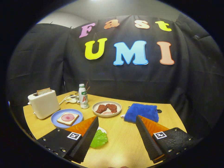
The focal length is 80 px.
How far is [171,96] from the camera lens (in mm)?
574

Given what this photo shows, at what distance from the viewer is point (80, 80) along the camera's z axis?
2.971ft

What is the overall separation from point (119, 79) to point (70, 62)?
2.512ft

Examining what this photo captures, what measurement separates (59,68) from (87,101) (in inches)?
33.74

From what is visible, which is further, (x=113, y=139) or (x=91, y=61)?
(x=91, y=61)

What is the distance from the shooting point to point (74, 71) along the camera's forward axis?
91.2cm

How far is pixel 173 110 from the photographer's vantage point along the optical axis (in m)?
0.376

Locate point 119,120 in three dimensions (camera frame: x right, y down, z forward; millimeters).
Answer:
(38, 240, 376)

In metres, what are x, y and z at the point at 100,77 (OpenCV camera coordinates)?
(-0.120, -0.077, 0.805)

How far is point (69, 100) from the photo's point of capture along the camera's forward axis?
1.984 feet

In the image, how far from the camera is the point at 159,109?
0.428m

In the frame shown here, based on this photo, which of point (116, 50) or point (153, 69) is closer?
point (153, 69)

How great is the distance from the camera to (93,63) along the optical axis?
81.7cm

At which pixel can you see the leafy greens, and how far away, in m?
[99,138], 0.216 m

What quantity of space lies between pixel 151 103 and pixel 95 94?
63.0 cm

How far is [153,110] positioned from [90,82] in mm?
721

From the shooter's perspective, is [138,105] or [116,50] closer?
[138,105]

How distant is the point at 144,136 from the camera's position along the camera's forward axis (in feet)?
0.236
